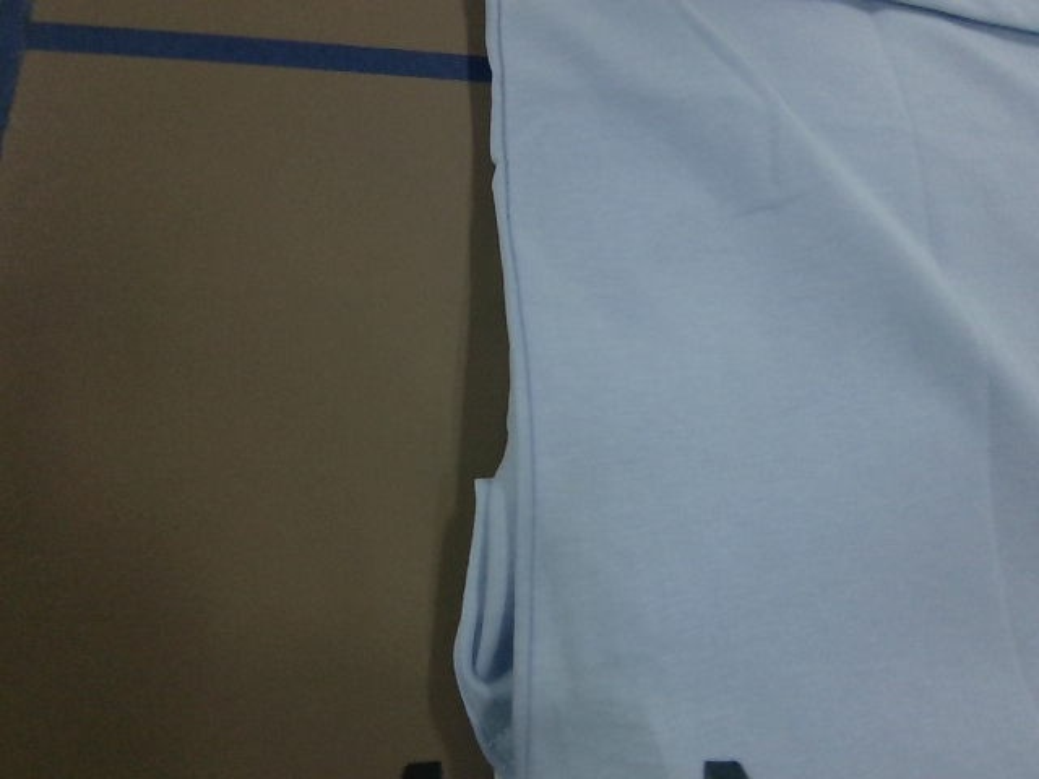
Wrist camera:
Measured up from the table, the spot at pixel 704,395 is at 0.0 centimetres.
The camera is 19.5 centimetres above the table.
